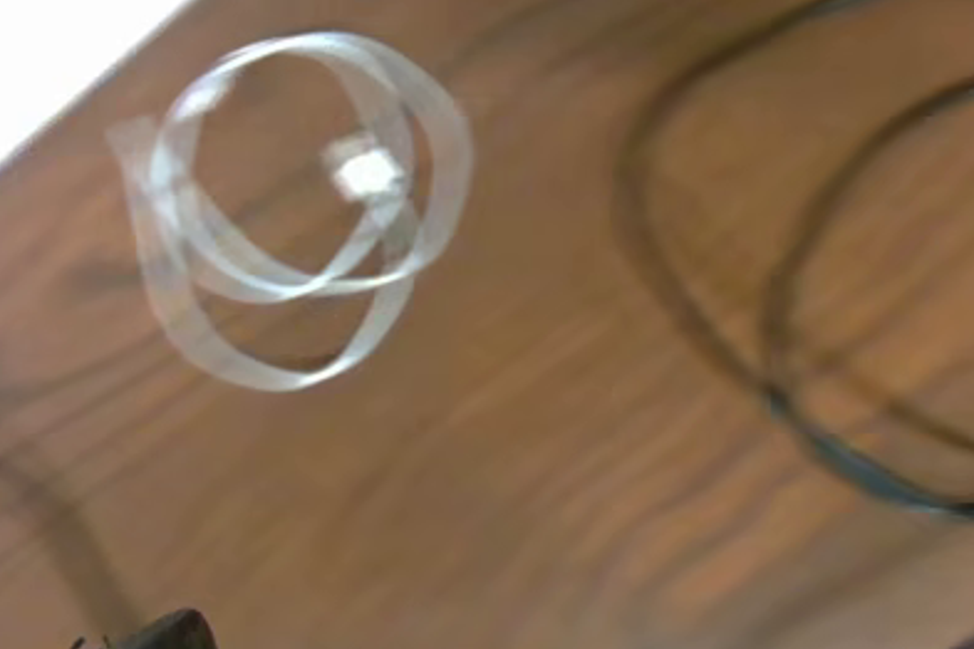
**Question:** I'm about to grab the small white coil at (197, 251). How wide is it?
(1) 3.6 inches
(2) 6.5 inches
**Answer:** 2

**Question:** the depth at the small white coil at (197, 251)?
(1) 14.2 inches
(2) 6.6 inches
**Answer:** 1

